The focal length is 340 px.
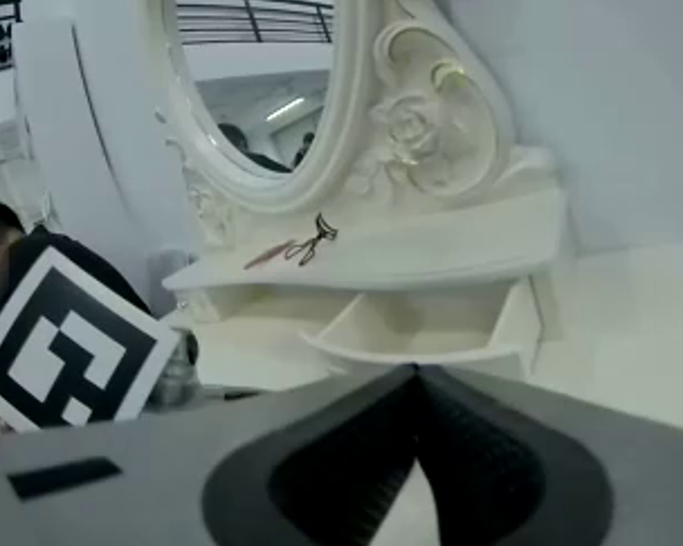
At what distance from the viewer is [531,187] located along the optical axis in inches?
10.87

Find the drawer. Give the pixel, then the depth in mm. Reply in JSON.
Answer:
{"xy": [421, 329], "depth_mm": 305}

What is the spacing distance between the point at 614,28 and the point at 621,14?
0.01m

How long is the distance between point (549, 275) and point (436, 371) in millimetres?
150

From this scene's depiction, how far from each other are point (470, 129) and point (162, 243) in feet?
3.63

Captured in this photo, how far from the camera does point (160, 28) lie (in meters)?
0.55

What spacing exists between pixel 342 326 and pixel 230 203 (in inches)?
16.45

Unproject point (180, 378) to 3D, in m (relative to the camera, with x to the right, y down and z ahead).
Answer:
(-0.073, 0.049, 0.156)

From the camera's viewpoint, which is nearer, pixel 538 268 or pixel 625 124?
pixel 538 268

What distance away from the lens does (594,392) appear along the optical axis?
0.608ft

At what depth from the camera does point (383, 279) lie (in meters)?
0.27

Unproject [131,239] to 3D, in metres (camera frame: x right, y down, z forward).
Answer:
(-0.810, -0.098, 1.265)

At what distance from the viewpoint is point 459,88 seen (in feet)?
0.87

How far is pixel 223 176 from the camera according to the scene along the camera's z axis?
585 mm

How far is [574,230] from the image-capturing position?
29.8cm

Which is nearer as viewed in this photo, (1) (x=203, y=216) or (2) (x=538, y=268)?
(2) (x=538, y=268)

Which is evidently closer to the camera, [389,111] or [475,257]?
[475,257]

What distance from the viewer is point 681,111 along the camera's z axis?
0.18 meters
